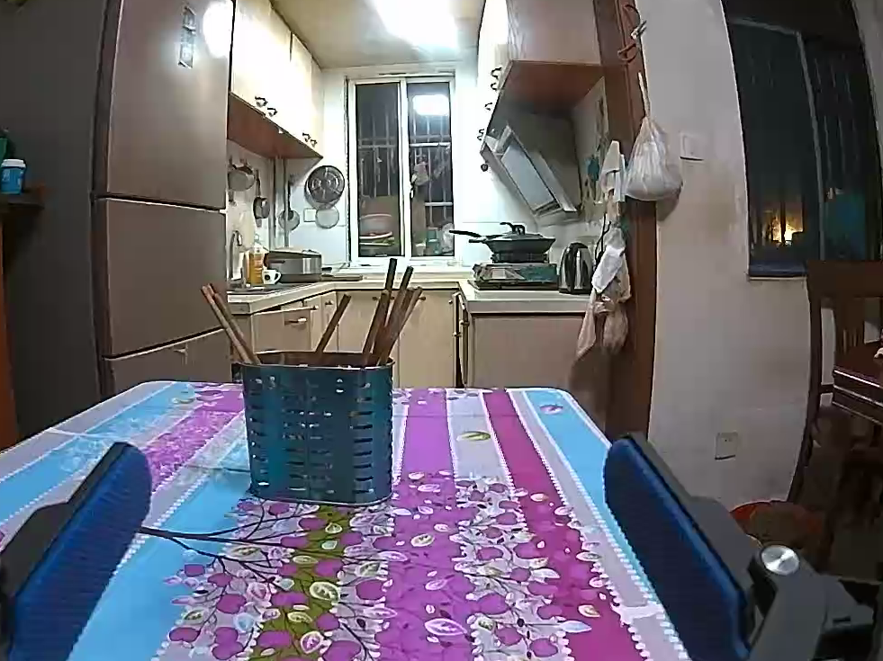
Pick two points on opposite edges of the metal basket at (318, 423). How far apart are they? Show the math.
Real size ~ 14.2 cm
Edges: (247, 428), (391, 428)
Size in pixels = 391 - 247 = 144 px
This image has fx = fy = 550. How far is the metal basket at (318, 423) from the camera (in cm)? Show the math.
Distance = focal length * real size / size in pixels = 550 * 14.2 / 144 = 54.2 cm
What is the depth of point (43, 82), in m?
1.103
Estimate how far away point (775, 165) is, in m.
1.538
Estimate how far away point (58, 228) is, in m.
1.102
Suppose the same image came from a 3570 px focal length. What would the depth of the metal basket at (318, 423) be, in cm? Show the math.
Distance = focal length * real size / size in pixels = 3570 * 14.2 / 144 = 352.0 cm
